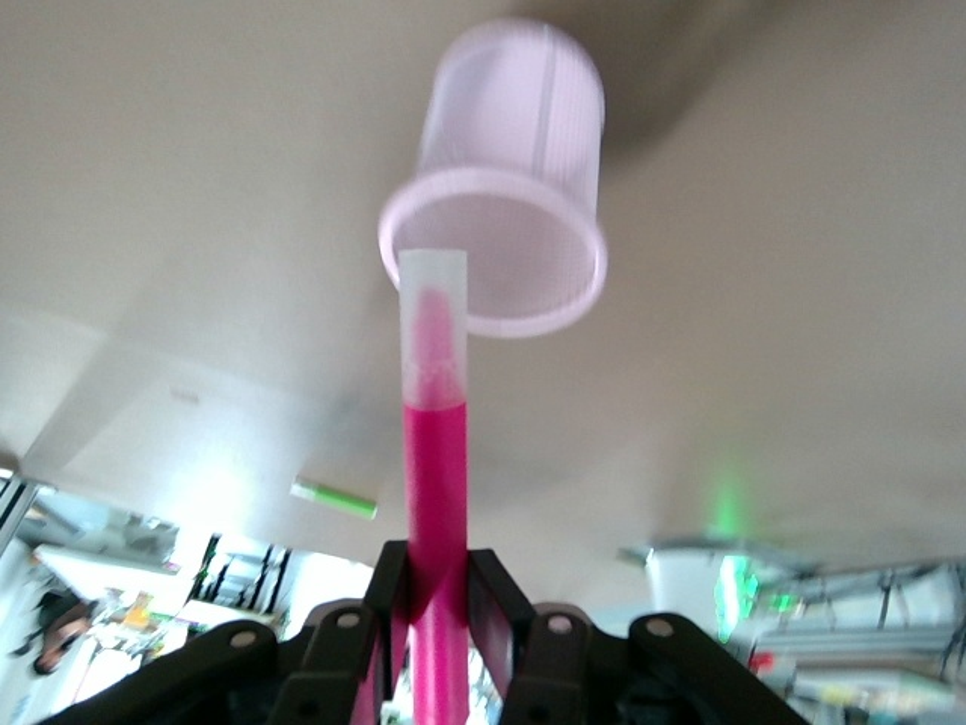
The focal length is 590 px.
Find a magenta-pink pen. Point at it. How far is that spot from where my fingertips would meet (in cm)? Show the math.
Where the fingertips would meet: at (448, 577), depth ≈ 16.4 cm
Magenta-pink pen: at (430, 272), depth ≈ 13.1 cm
Forward = object depth - fingertip depth = 13.1 - 16.4 = -3.3 cm
Right of the fingertips ≈ -0.2 cm
Down from the fingertips ≈ -8.0 cm
Distance = √(forward² + right² + down²) = √((-3.3)² + (-0.2)² + (-8.0)²) = 8.7 cm
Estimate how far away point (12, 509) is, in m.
1.00
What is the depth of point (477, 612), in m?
0.14
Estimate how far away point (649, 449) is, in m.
0.58
